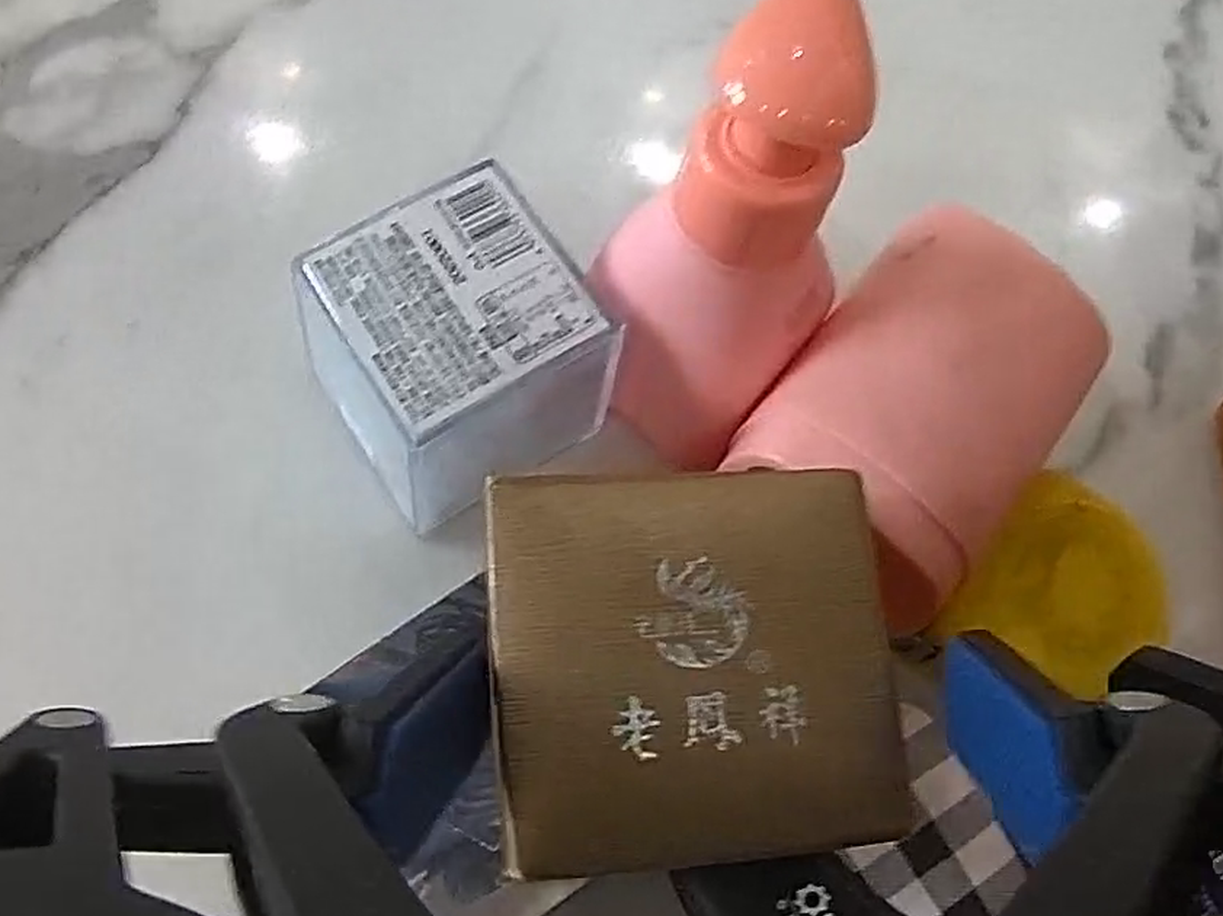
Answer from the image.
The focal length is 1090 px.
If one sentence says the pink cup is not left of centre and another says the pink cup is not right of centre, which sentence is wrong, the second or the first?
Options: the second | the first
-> the second
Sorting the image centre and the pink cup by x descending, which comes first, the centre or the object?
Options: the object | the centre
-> the object
